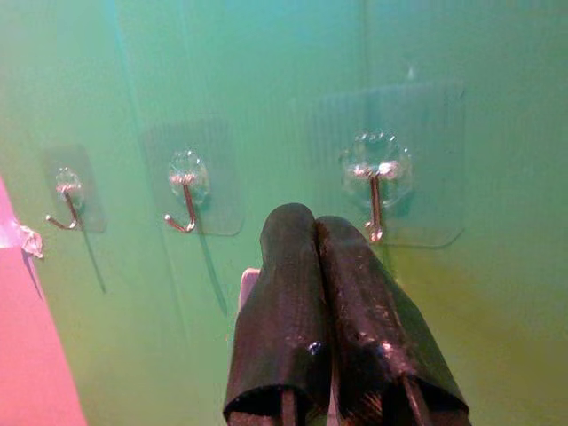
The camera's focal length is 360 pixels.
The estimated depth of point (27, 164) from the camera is 28.6 centimetres.
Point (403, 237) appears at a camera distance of 15.5 centimetres.
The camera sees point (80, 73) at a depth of 22.4 centimetres.
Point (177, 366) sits 27.0 centimetres from the camera.
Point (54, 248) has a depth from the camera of 30.8 centimetres.
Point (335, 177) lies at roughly 16.2 centimetres from the camera.
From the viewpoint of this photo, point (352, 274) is 6.8 centimetres away.
